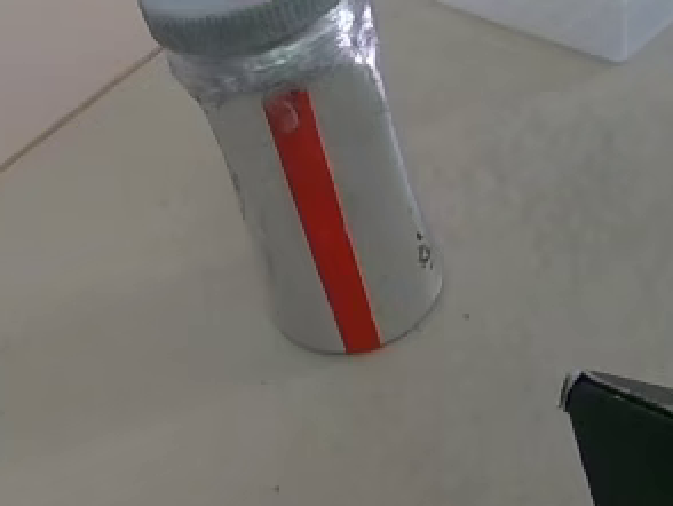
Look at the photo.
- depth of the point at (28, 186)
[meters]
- 0.342 meters
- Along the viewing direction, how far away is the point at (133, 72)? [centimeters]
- 38.0 centimeters
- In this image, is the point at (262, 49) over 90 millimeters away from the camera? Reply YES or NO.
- YES
